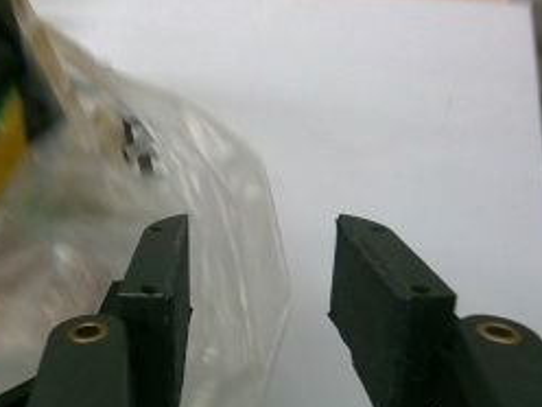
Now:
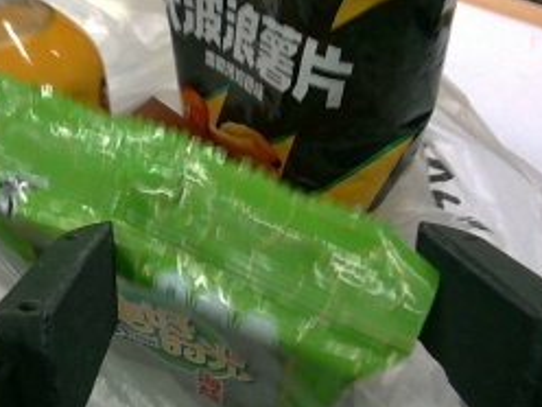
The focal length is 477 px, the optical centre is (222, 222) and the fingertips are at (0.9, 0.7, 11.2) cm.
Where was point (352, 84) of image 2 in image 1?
out of view
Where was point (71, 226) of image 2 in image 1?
out of view
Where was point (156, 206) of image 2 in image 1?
out of view
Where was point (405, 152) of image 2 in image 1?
[30, 115]
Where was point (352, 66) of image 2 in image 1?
out of view
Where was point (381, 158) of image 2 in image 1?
out of view
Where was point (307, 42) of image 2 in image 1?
out of view
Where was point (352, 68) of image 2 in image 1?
out of view
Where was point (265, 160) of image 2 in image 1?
out of view
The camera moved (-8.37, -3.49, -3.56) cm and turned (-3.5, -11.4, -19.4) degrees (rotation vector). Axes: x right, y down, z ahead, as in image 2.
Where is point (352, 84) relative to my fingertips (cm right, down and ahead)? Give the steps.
Match in image 1: out of view, so can't triangulate
Depth ~ 16.2 cm
Right of the camera = (x - centre x) * depth / focal length = (352 - 222) * 16.2 / 477 = 4.4 cm
Down from the camera = (y - centre y) * depth / focal length = (84 - 222) * 16.2 / 477 = -4.7 cm
From the fingertips = (right, down, depth) - fingertips = (4.4, -4.7, 16.2) - (0.9, 0.7, 11.2) = (3.5, -5.4, 5.0) cm
Between the fingers? no
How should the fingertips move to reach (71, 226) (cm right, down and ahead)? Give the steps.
Match in image 1: out of view, so can't triangulate
Depth ~ 9.8 cm
Right of the camera = (x - centre x) * depth / focal length = (71 - 222) * 9.8 / 477 = -3.1 cm
Down from the camera = (y - centre y) * depth / focal length = (226 - 222) * 9.8 / 477 = 0.1 cm
From the fingertips = (right, down, depth) - fingertips = (-3.1, 0.1, 9.8) - (0.9, 0.7, 11.2) = (-4.0, -0.6, -1.4) cm
Between the fingers? maybe
